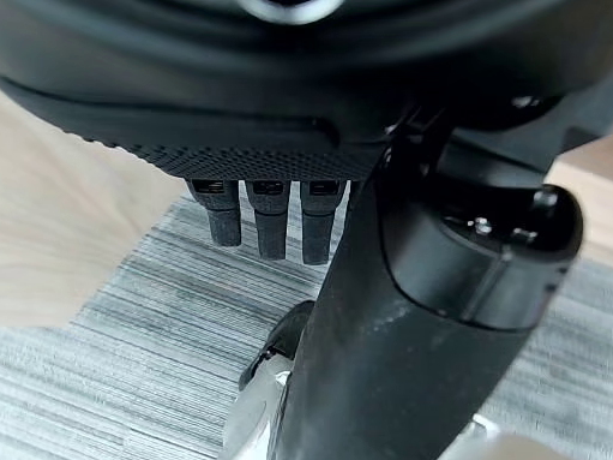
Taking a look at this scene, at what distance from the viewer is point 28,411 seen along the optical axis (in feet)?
1.723

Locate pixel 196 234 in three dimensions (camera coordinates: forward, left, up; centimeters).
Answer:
(58.3, 17.8, -0.8)

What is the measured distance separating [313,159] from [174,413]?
57.2 cm

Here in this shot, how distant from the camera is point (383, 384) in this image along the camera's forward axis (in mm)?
62

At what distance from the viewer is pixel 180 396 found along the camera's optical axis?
1.759 feet

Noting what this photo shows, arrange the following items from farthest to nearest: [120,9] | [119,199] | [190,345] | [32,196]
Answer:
[190,345] > [119,199] > [32,196] > [120,9]

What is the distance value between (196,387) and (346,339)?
21.70 inches

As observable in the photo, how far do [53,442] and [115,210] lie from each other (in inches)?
14.53

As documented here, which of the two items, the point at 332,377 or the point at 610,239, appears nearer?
the point at 332,377

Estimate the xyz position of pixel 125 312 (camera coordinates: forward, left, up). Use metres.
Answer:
(0.557, 0.281, -0.128)

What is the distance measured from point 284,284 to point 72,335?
1.092 ft

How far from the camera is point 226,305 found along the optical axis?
563mm

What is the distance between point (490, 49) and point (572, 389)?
69.1 centimetres

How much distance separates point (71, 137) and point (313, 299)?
0.383m

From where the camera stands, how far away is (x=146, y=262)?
57.3cm

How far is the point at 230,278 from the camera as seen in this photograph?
572 millimetres

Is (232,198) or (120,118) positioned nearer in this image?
(120,118)

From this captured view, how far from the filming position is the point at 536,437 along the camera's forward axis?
53.8 cm

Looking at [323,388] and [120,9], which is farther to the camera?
[323,388]

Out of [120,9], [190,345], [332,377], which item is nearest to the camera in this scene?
[120,9]

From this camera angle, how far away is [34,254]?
0.365 meters

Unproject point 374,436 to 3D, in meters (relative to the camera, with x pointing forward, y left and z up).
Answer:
(0.069, -0.013, -0.040)

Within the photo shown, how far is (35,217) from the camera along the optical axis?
1.106ft
